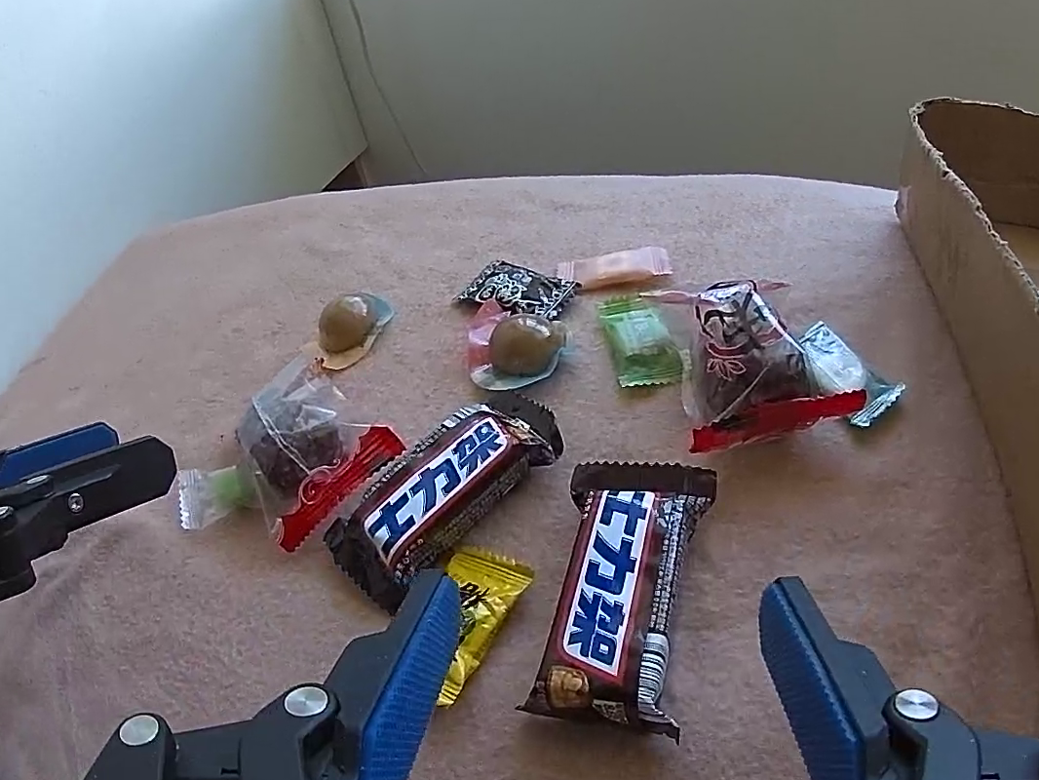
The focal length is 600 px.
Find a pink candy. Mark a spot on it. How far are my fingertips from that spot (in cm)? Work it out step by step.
Where the fingertips would meet: at (609, 597), depth ~ 12.9 cm
Pink candy: at (616, 265), depth ~ 24.7 cm
Ahead = object depth - fingertip depth = 24.7 - 12.9 = 11.8 cm
Right of the fingertips ~ 0.4 cm
Down from the fingertips ~ -10.6 cm
Distance = sqrt(ahead**2 + right**2 + down**2) = sqrt(11.8**2 + 0.4**2 + (-10.6)**2) = 15.9 cm
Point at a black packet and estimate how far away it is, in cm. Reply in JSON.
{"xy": [513, 290], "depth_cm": 23.8}
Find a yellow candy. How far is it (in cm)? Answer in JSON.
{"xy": [489, 606], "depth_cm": 15.4}
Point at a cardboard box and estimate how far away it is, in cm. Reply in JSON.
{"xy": [980, 284], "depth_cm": 15.8}
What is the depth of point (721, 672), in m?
0.14
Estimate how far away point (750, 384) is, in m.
0.16
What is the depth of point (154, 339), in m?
0.28
